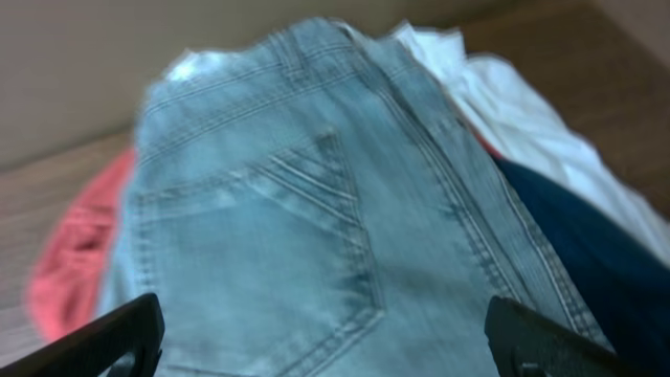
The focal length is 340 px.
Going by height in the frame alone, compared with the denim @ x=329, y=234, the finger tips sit lower.
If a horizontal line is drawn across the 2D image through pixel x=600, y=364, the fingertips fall above it.
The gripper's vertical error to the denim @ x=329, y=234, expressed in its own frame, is 28 millimeters down.
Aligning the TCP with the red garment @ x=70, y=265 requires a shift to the left.
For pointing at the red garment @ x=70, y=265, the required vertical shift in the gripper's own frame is down.
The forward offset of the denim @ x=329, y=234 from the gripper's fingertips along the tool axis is 85 millimeters.
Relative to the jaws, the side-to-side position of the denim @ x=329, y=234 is 2 millimeters to the left.
